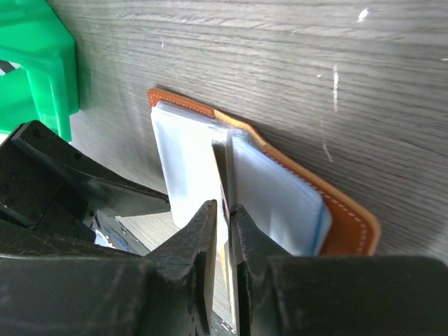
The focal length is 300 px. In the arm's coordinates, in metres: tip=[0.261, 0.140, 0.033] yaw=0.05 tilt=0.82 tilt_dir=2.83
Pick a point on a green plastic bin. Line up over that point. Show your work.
Green plastic bin: at (10, 31)
Going straight down, the gripper lands at: (247, 191)
Error right in the picture ≈ -0.209 m
Error up in the picture ≈ 0.059 m
Picture right, in the arm's axes = (cos(yaw), sin(yaw)) = (cos(0.05), sin(0.05)) = (0.999, 0.050)
Picture up, in the arm's axes = (-sin(yaw), cos(yaw)) = (-0.050, 0.999)
Move = error right × picture right + error up × picture up = -0.209 × (0.999, 0.050) + 0.059 × (-0.050, 0.999) = (-0.212, 0.048) m
Target = tip + move = (0.261, 0.140) + (-0.212, 0.048) = (0.049, 0.188) m
Distance to move = √((-0.212)² + 0.048²) = 0.217 m
Lined up already (within 0.02 m)? 0.217 ≥ 0.02, so no
